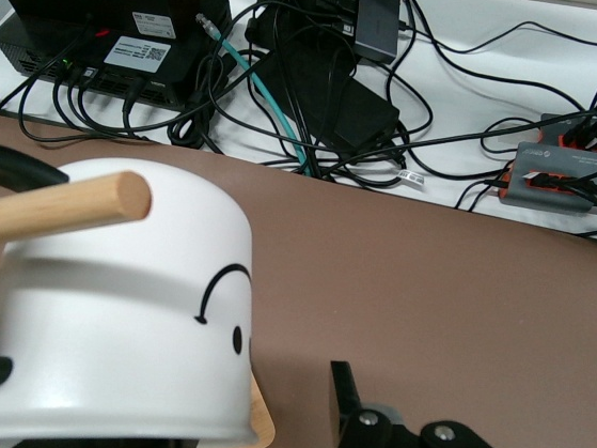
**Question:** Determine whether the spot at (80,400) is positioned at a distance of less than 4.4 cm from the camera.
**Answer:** No

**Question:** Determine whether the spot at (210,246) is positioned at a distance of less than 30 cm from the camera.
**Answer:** Yes

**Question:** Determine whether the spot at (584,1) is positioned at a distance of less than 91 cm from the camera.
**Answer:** Yes

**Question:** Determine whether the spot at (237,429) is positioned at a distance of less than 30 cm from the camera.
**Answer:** Yes

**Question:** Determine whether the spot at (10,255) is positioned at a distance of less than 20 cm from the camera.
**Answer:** Yes

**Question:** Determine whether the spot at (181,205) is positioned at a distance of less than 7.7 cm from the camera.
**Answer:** No

